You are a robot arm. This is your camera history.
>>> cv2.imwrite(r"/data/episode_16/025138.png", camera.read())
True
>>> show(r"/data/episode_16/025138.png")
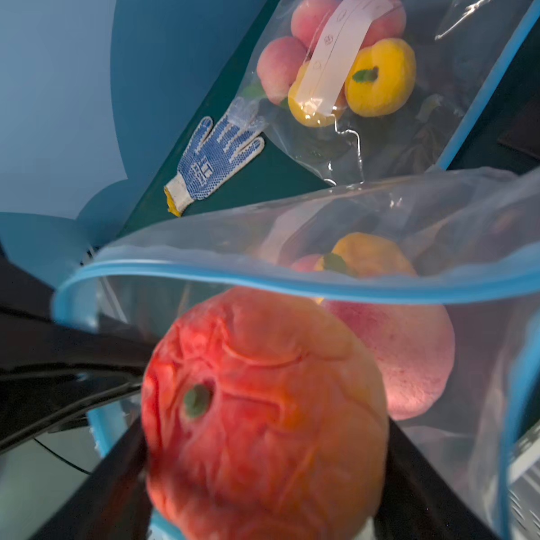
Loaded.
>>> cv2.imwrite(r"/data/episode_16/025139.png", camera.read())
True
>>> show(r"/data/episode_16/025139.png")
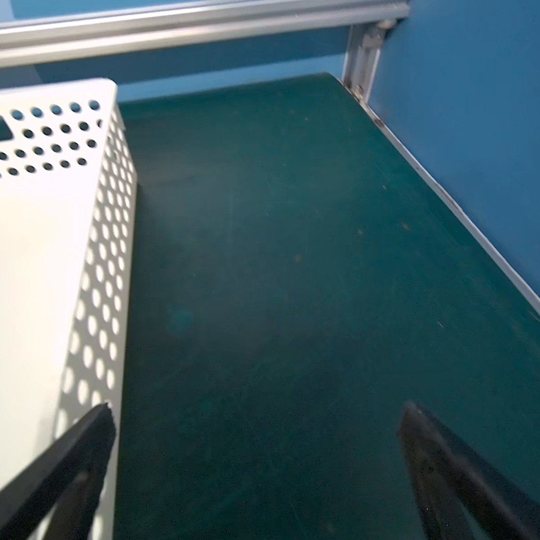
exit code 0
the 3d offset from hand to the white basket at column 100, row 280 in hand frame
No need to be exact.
It needs 3 inches to the left, 0 inches up and 3 inches forward.
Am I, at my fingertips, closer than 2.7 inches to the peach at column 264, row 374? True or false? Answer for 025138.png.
true
